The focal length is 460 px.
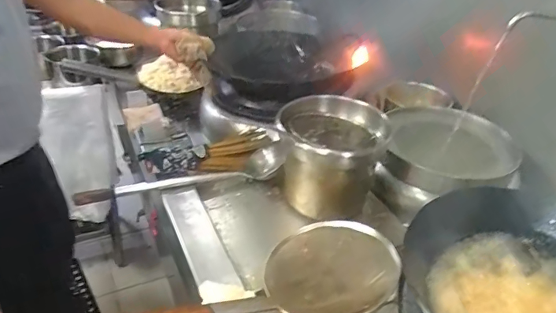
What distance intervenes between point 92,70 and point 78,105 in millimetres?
114

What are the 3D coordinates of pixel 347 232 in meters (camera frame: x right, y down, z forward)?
(0.135, 0.148, 0.890)

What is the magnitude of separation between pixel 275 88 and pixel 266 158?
0.799 feet

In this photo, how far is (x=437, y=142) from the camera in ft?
3.58

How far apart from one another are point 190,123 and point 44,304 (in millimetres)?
923

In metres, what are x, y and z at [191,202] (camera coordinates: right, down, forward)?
(-0.188, 0.100, 0.995)

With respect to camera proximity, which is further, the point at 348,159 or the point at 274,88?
the point at 274,88

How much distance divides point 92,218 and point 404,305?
122.4cm

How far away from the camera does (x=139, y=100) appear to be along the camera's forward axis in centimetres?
135.0

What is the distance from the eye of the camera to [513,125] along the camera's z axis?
1.11 m

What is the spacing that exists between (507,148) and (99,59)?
51.13 inches

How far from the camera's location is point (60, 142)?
4.669 ft

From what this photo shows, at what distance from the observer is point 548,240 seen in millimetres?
785

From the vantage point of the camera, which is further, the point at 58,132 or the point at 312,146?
the point at 58,132

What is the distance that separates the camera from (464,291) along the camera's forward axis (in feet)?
2.22

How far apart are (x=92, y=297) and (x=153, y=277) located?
0.24m

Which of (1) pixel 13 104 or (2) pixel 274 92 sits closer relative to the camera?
(1) pixel 13 104

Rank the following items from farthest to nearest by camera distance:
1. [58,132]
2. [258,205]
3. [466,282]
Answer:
[58,132] → [258,205] → [466,282]

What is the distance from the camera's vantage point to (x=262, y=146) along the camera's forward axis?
116.6cm

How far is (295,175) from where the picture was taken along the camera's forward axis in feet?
3.11

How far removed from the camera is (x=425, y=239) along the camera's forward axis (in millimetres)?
730

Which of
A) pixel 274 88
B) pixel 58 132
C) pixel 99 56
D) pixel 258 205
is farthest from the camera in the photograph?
pixel 99 56

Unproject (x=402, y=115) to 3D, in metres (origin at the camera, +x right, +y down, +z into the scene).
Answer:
(0.328, -0.109, 1.203)
